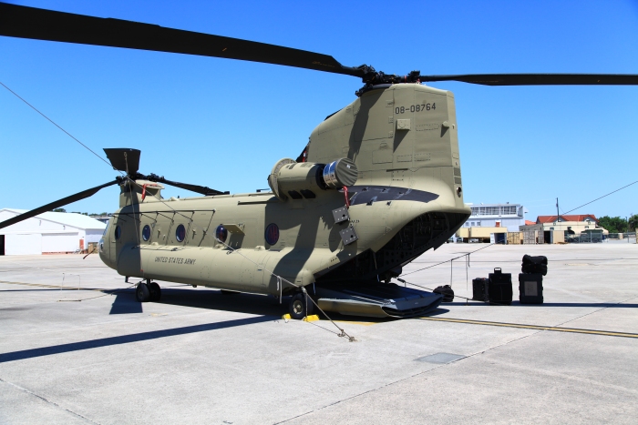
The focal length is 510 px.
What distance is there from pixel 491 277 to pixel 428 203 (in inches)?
177

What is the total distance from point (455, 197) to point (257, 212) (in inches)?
199

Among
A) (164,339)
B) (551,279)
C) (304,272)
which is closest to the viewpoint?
(164,339)

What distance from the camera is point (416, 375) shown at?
21.7 ft

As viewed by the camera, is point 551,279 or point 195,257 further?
point 551,279

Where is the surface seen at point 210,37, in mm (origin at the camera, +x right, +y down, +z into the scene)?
(-1504, -2416, 7008)

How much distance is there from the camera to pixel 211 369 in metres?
7.11

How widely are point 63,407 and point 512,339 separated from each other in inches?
270

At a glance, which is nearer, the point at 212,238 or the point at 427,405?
the point at 427,405

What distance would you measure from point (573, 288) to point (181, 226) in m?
12.5

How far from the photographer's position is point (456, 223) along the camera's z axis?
37.7 feet

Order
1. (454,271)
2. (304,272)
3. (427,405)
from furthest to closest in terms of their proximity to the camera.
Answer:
(454,271) > (304,272) > (427,405)

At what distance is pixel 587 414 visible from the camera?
5.08 metres

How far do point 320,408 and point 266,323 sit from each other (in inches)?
216

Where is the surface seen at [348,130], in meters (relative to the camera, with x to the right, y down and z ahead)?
(0.69, -1.90, 11.76)

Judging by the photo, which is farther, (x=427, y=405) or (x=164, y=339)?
(x=164, y=339)

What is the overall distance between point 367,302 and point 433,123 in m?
4.06

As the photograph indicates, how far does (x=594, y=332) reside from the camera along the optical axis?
919 centimetres

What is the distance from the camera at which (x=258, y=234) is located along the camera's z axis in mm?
12867

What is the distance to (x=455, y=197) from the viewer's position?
1057cm

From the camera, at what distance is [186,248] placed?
1439 cm

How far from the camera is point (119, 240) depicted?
17.0 meters

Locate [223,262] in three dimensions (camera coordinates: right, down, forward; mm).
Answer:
(-2399, 1263, 12789)
